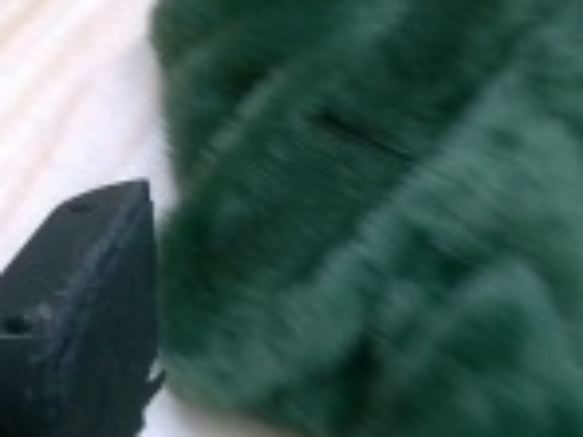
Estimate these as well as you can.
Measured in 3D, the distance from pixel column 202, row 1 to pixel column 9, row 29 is 64 mm.
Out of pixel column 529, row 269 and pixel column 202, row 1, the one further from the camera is pixel column 202, row 1.
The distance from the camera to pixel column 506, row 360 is 136 mm.
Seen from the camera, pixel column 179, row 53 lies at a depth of 194 mm.
